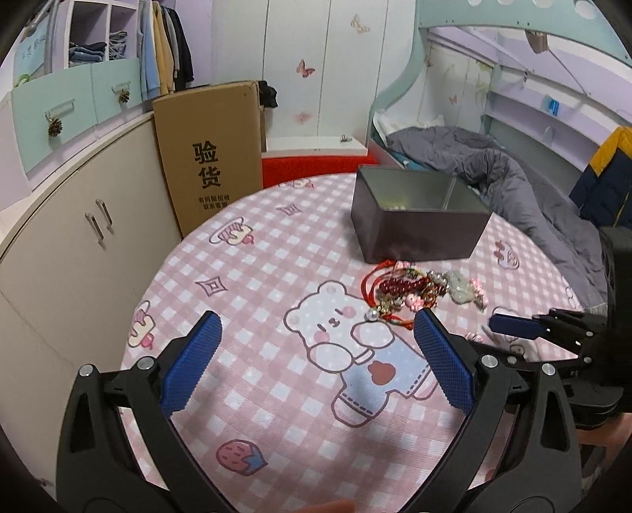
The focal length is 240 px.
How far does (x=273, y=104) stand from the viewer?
4.234ft

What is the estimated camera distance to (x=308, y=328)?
0.611 ft

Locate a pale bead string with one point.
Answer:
[397,208]

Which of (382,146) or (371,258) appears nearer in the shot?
(371,258)

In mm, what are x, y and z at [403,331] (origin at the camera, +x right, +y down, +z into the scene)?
(71, 73, 186)

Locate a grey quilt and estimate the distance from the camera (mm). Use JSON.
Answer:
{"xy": [494, 174], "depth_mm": 923}

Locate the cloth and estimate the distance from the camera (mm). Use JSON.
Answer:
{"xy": [356, 347], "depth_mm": 174}

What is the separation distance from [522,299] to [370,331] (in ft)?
0.658

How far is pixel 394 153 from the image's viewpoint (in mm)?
1362

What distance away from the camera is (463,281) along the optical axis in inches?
8.83

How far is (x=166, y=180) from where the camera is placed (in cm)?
94.7

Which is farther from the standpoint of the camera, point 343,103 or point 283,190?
point 343,103

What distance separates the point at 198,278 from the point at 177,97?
87.9cm

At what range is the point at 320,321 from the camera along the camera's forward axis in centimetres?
19.2

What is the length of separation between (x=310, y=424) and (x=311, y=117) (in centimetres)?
171.4

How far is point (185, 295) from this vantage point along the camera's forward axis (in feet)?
0.646

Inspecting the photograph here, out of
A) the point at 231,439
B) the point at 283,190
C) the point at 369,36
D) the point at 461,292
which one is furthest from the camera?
the point at 369,36

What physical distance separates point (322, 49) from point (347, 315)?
165.7cm

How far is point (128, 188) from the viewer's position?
643mm

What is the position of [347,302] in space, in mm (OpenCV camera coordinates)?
(25, 51, 208)

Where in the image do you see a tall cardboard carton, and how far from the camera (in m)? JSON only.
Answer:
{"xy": [213, 154], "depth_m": 0.905}
